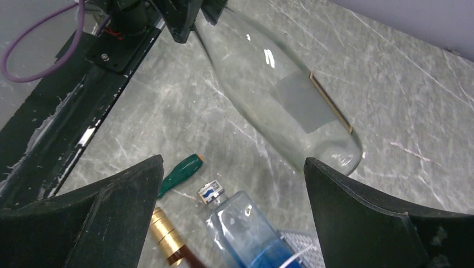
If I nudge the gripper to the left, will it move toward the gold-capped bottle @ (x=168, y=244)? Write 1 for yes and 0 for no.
1
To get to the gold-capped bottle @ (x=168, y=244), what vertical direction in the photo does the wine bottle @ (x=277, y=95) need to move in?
down
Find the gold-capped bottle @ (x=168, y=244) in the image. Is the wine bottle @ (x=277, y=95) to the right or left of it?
right
